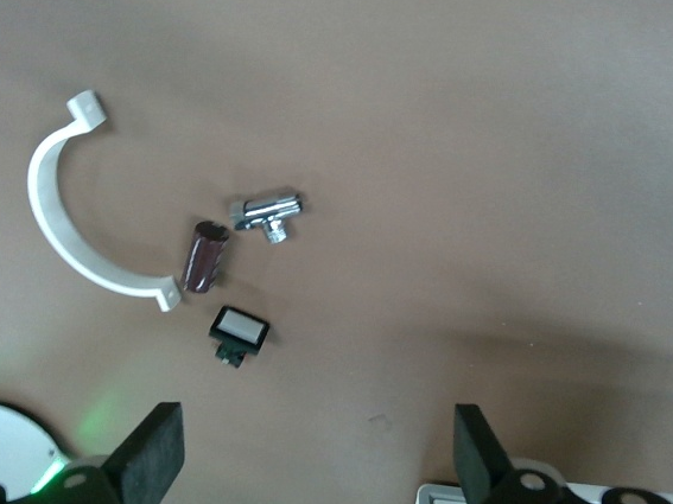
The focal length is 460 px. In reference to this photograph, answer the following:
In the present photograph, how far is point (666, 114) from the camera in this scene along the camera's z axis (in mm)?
311

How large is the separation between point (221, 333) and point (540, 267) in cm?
28.9

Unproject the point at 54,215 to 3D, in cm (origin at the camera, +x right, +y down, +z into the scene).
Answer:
(-25.5, -3.3, 41.8)

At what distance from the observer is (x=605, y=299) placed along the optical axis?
38.7 centimetres

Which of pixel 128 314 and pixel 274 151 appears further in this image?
pixel 128 314

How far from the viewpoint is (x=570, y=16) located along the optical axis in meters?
0.293

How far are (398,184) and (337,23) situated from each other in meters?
0.125

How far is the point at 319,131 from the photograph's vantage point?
35.5 centimetres

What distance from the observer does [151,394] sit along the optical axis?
53.5 cm

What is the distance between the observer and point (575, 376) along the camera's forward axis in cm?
43.1

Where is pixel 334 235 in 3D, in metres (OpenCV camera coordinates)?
(-0.002, -0.014, 0.397)

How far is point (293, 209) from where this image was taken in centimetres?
37.2

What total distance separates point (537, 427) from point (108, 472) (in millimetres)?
462

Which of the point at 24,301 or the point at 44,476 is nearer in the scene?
the point at 24,301

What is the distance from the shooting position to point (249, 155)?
0.374 metres

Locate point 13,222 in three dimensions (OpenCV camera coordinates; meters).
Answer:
(-0.309, -0.028, 0.444)

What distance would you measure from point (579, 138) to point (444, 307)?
7.01 inches

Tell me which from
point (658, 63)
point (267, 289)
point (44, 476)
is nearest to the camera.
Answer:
point (658, 63)

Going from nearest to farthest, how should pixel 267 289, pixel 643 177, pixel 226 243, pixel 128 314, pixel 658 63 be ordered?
pixel 658 63 → pixel 643 177 → pixel 226 243 → pixel 267 289 → pixel 128 314

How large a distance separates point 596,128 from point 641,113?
29 mm

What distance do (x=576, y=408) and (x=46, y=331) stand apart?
567 mm

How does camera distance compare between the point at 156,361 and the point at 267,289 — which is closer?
the point at 267,289

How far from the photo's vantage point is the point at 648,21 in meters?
0.288
